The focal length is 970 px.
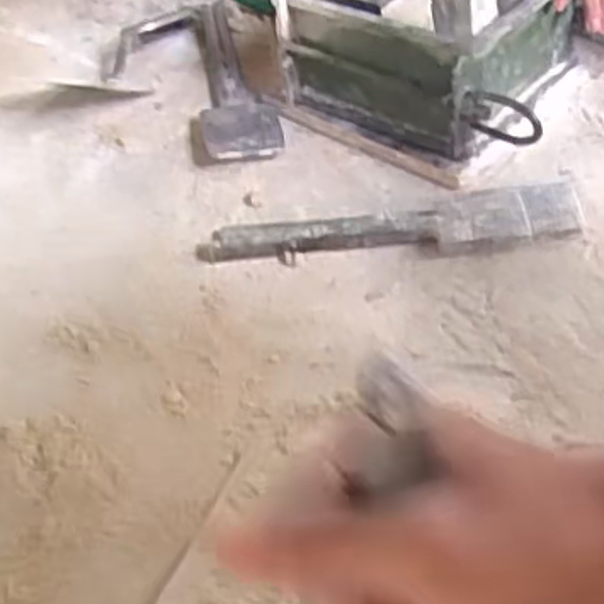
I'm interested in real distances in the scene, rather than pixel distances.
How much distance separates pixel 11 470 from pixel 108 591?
12.7cm

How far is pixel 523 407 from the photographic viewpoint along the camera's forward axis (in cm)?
70.7

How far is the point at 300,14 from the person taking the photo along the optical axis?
906mm

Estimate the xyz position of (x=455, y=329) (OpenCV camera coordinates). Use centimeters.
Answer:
(12.2, 2.1, 76.9)

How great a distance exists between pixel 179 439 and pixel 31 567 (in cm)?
12.6

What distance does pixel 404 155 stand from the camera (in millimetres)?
910

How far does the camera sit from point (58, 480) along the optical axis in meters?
0.719

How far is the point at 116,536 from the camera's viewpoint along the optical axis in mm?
683

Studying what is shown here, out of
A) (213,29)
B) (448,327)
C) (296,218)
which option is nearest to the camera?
(448,327)

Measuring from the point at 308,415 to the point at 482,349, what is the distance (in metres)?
0.142

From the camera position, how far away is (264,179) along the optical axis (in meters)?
0.925

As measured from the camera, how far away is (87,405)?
30.28 inches

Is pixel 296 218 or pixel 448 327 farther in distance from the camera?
pixel 296 218

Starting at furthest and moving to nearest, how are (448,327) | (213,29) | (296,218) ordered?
1. (213,29)
2. (296,218)
3. (448,327)

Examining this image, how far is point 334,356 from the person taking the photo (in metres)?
0.759

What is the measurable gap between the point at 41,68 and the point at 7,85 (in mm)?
42

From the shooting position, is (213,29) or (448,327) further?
(213,29)

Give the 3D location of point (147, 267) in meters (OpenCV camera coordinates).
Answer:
(-0.134, -0.031, 0.863)

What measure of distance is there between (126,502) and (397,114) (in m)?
0.428

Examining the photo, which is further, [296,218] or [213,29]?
[213,29]

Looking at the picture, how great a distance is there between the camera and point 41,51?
1.110 m

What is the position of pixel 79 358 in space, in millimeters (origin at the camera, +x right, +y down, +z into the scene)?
(-176, 42, 804)
